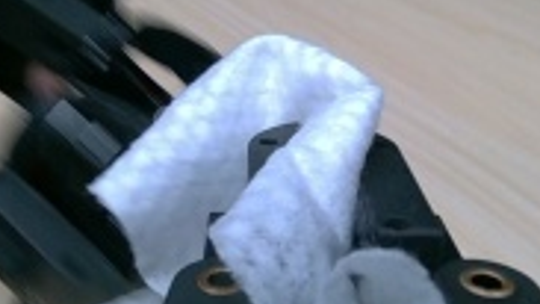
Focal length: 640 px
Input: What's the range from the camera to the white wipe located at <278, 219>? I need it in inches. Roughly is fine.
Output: Close to 3 inches.
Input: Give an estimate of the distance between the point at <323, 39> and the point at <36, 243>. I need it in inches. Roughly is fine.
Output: ~14 inches
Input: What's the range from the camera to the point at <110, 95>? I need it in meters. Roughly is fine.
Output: Maybe 0.16 meters.
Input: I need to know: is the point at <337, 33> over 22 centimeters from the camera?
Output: yep
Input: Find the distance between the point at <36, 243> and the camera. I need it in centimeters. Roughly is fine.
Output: It's 13 centimeters away.
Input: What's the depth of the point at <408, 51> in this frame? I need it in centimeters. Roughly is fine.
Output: I'd say 45 centimeters.
